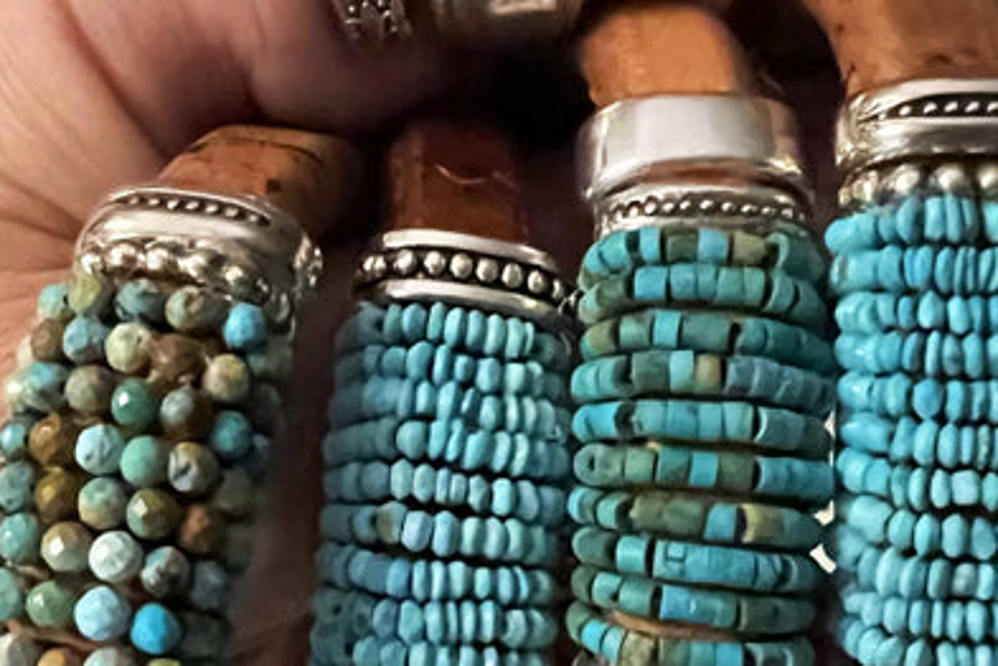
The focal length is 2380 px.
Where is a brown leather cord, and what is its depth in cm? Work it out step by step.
Position in the image: (272, 171)
Edges: (171, 161), (359, 181)
Span in pixels = √((359 - 171)² + (181 - 161)²) = 189 px
True span ≈ 1.2 cm
Distance = focal length · true span / span in pixels = 2380 · 1.2 / 189 = 15.1 cm
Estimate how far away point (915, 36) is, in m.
0.140
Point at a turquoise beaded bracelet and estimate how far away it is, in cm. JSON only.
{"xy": [976, 313], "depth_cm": 13.6}
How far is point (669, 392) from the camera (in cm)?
13.6
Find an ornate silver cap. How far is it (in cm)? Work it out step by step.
Position in the image: (204, 245)
Edges: (87, 224), (321, 268)
Span in pixels = √((321 - 87)² + (268 - 224)²) = 238 px
True span ≈ 1.4 cm
Distance = focal length · true span / span in pixels = 2380 · 1.4 / 238 = 14.0 cm
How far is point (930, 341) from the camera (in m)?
0.135
